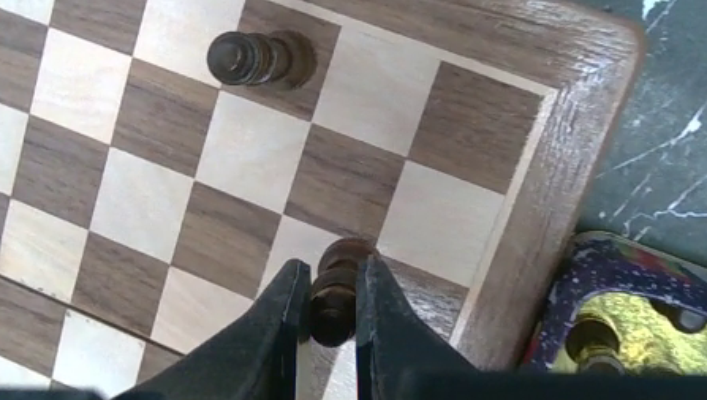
In this image, the depth of the surface at [231, 120] is roughly 21.2 centimeters.
From the lens, the surface at [26, 70] is about 22.4 centimeters away.
The camera sees the surface at [192, 48] at a depth of 21.1 centimeters.
The camera sees the surface at [95, 165] at a depth of 22.5 centimeters.
The depth of the surface at [462, 215] is 20.1 centimeters.
As for the surface at [108, 272] and the surface at [283, 275], the farther away is the surface at [108, 272].
